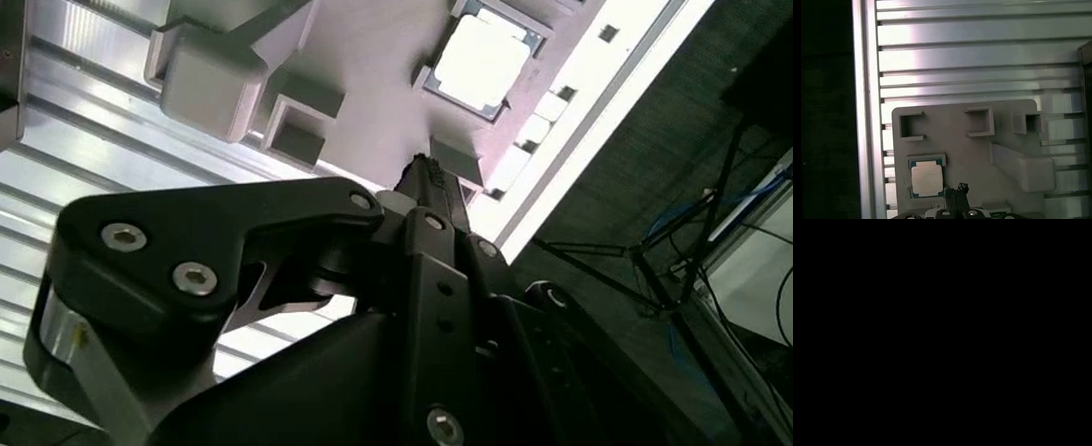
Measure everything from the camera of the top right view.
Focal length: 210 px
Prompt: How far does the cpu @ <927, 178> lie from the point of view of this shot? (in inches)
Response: Measured from the camera, the cpu @ <927, 178> is 11.6 inches away.

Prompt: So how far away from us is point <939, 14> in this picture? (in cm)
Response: The depth of point <939, 14> is 33.1 centimetres.

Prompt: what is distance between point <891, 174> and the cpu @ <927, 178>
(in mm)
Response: The vector from point <891, 174> to the cpu @ <927, 178> has a length of 58 millimetres.

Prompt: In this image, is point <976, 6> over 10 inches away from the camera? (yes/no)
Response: yes

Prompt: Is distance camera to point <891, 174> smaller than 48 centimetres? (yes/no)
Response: yes

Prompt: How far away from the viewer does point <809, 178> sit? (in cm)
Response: The depth of point <809, 178> is 111.4 centimetres.

